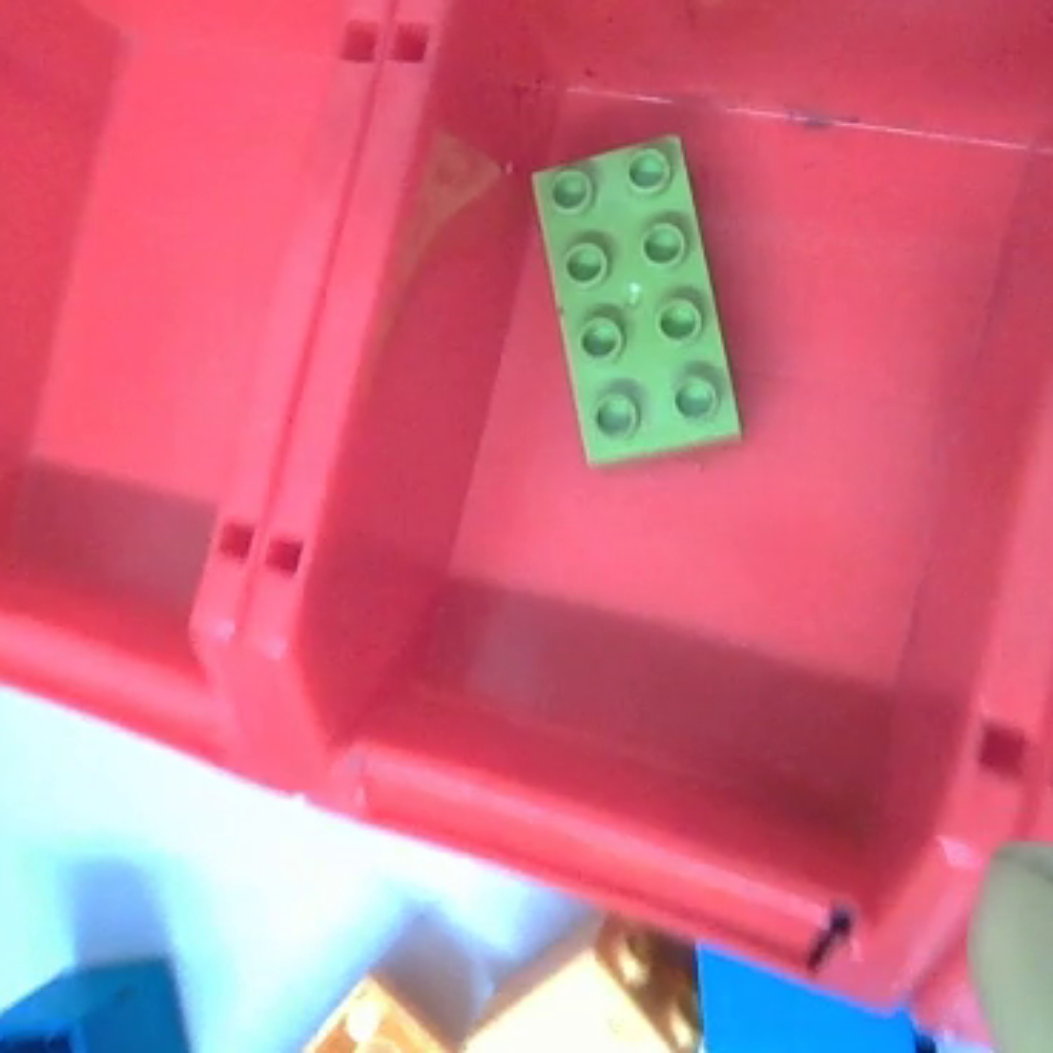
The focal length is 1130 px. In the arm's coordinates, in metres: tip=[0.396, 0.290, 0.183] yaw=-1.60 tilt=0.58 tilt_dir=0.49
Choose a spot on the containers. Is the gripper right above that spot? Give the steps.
Containers: at (361, 379)
Spot straight below the gripper: (650, 669)
Gap right in the image ≈ -0.040 m
Gap up in the image ≈ 0.056 m
Image right, in the arm's axes = (cos(yaw), sin(yaw)) = (cos(-1.60), sin(-1.60)) = (-0.029, -1.000)
Image up, in the arm's axes = (-sin(yaw), cos(yaw)) = (1.000, -0.029)
Move = gap right × image right + gap up × image up = -0.040 × (-0.029, -1.000) + 0.056 × (1.000, -0.029) = (0.057, 0.038) m
Target = tip + move = (0.396, 0.290) + (0.057, 0.038) = (0.453, 0.328) m
Distance to move = √(0.057² + 0.038²) = 0.069 m
Lined up (within 0.02 m)? 0.069 ≥ 0.02, so no
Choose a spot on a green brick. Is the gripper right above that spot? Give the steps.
Green brick: at (645, 299)
Spot straight below the gripper: (650, 669)
Gap right in the image ≈ 0.001 m
Gap up in the image ≈ 0.078 m
Image right, in the arm's axes = (cos(yaw), sin(yaw)) = (cos(-1.60), sin(-1.60)) = (-0.029, -1.000)
Image up, in the arm's axes = (-sin(yaw), cos(yaw)) = (1.000, -0.029)
Move = gap right × image right + gap up × image up = 0.001 × (-0.029, -1.000) + 0.078 × (1.000, -0.029) = (0.078, -0.003) m
Target = tip + move = (0.396, 0.290) + (0.078, -0.003) = (0.474, 0.287) m
Distance to move = √(0.078² + (-0.003)²) = 0.078 m
Lined up (within 0.02 m)? 0.078 ≥ 0.02, so no
